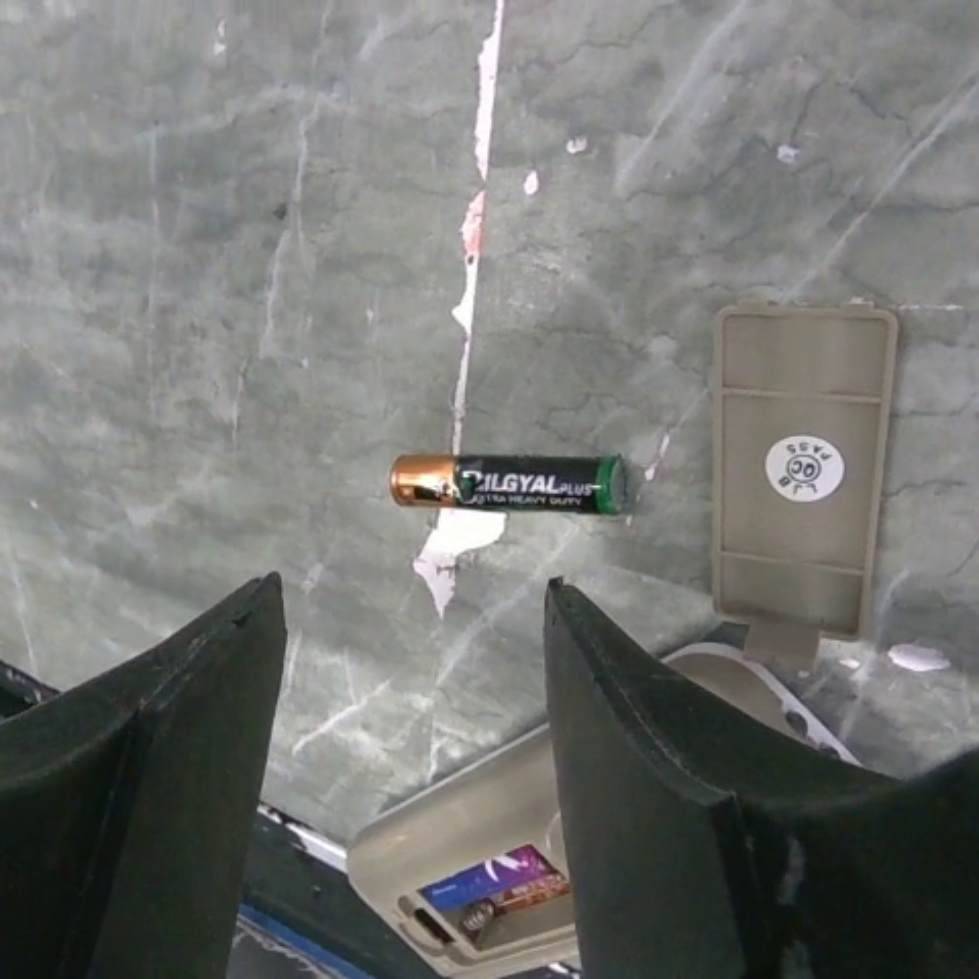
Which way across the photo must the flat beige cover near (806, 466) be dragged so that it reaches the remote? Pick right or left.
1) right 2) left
2)
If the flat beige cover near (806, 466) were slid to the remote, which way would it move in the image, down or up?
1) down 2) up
1)
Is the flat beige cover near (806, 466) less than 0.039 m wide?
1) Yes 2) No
1)
